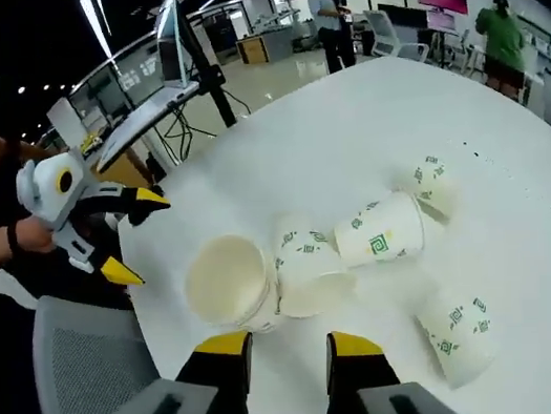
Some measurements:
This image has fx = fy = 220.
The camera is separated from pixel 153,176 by 189.1 centimetres.
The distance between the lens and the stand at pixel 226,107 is 57.1 centimetres.
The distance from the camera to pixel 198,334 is 21.7 centimetres.
